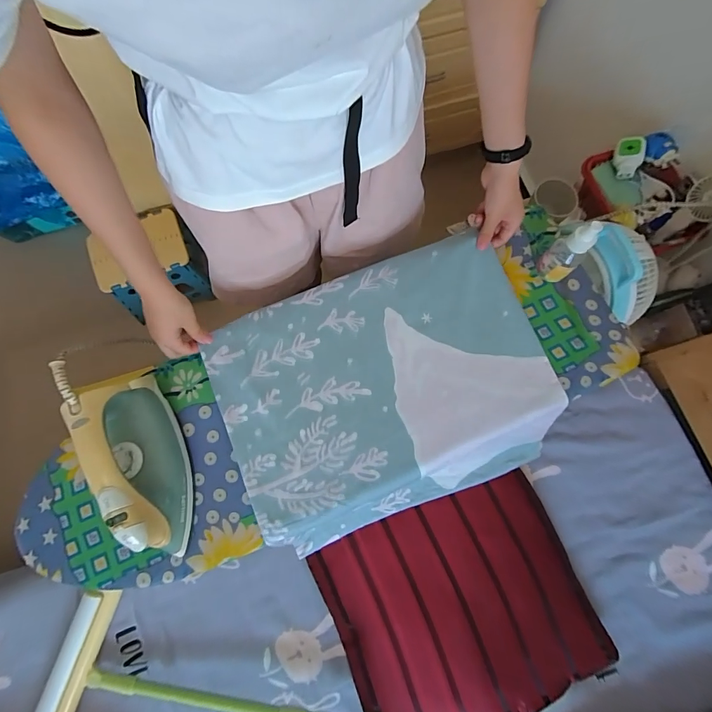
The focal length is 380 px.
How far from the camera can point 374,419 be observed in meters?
0.538

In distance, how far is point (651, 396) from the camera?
72.9 cm

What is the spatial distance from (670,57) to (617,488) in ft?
2.618

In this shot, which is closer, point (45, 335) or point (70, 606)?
point (70, 606)

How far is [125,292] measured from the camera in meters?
1.128

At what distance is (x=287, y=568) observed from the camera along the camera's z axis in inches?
27.48

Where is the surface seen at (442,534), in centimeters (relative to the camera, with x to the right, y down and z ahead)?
(15.0, 31.0, 65.4)

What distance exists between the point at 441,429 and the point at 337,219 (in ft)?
1.098

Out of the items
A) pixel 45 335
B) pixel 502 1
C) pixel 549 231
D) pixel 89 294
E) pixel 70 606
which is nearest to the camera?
pixel 502 1

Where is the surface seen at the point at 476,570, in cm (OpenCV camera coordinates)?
(20.3, 36.2, 63.6)

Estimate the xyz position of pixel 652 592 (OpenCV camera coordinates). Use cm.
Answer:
(53.4, 42.5, 67.9)

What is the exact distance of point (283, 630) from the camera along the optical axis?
0.667m

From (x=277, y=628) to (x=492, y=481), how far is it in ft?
1.509

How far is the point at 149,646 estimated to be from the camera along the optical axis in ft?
2.139

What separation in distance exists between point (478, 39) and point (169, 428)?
0.592m

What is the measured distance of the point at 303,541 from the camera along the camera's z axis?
2.090 feet

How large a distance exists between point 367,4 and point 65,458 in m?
0.637

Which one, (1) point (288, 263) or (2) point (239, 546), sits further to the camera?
(1) point (288, 263)

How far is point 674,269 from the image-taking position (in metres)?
0.779

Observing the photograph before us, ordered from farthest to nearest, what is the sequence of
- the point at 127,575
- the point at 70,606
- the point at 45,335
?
the point at 45,335 → the point at 70,606 → the point at 127,575

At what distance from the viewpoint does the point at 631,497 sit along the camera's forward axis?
716 millimetres

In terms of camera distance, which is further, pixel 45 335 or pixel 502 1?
pixel 45 335

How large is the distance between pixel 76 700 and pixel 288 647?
0.347 m
